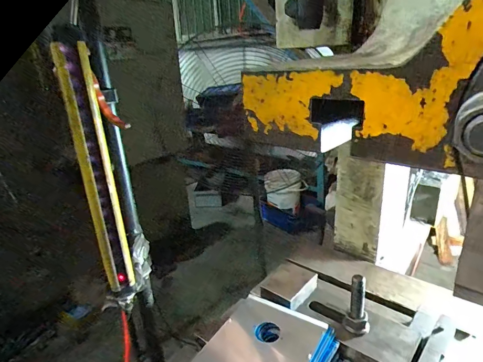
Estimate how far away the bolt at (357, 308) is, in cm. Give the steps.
Endpoints: (353, 275), (358, 335)
Actual span: about 9.4 cm
Apparent span = sqrt((358 - 353)^2 + (335 - 275)^2) = 60 px
Focal length: about 340 px
Depth = focal length * actual span / apparent span = 340 * 9.4 / 60 = 53.3 cm
